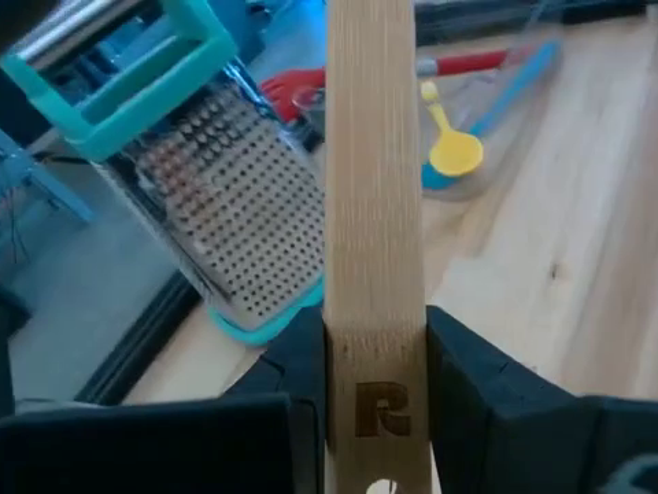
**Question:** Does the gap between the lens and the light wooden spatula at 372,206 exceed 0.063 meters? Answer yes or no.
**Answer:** Yes

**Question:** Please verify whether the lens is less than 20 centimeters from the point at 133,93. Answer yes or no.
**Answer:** No

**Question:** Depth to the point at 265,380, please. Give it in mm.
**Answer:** Approximately 68 millimeters

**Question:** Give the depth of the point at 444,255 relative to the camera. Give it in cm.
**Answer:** Approximately 34.5 centimeters

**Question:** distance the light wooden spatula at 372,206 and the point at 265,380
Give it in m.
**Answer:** Approximately 0.042 meters

